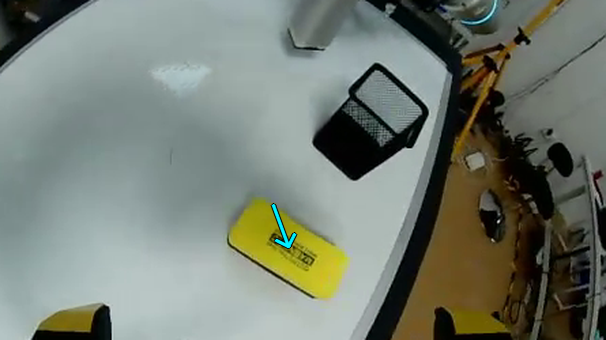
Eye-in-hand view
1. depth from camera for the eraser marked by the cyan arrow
~253 mm
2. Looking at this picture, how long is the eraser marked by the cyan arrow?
~111 mm
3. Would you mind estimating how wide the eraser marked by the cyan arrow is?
~51 mm
